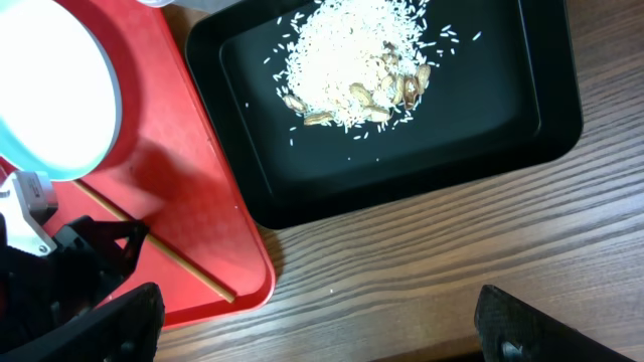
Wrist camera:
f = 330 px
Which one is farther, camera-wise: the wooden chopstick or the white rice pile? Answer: The wooden chopstick.
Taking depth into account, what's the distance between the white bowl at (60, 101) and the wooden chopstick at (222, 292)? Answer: Approximately 10.6 inches.
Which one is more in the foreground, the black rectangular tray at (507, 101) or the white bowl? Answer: The black rectangular tray.
